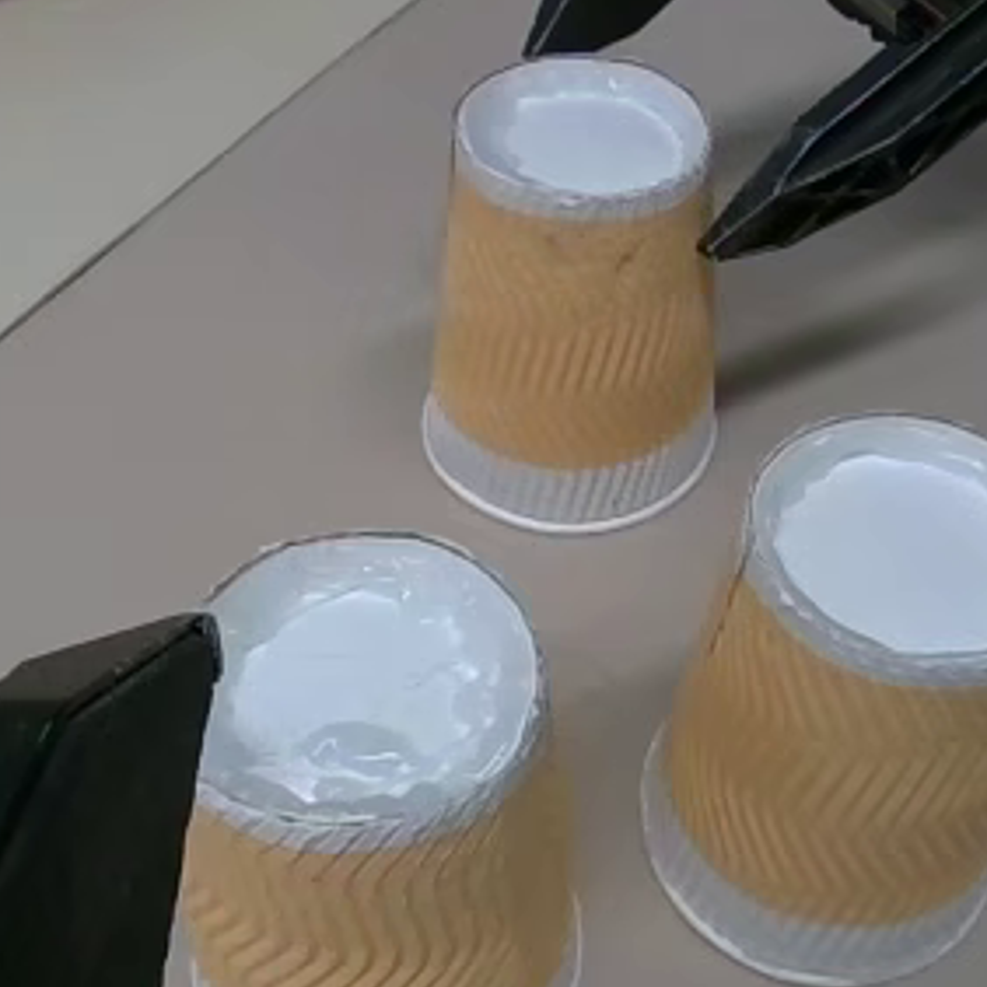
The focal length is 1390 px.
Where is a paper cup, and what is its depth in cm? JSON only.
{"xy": [834, 768], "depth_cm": 21.3}
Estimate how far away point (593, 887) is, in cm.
25.7
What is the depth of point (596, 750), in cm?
27.4
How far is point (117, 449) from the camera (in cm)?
32.6
